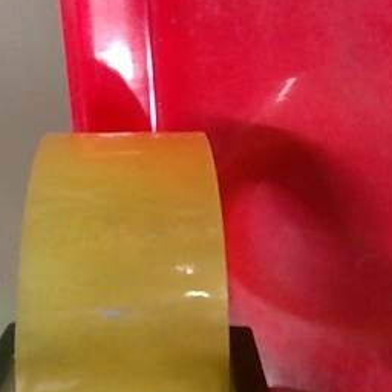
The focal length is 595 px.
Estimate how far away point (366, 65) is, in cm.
16.4
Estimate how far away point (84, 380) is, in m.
0.12
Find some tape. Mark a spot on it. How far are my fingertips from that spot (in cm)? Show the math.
Where the fingertips would meet: pixel (133, 357), depth ≈ 16.4 cm
Tape: pixel (122, 277), depth ≈ 12.8 cm
Ahead = object depth - fingertip depth = 12.8 - 16.4 = -3.6 cm
Right of the fingertips ≈ 0.0 cm
Down from the fingertips ≈ -3.0 cm
Total distance = √(ahead² + right² + down²) = √((-3.6)² + 0.0² + (-3.0)²) = 4.7 cm
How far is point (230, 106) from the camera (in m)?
0.22
